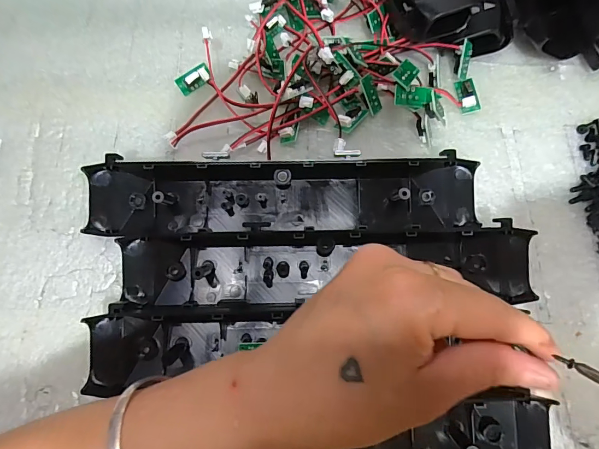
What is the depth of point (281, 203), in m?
0.254
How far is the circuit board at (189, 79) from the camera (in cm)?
30.2
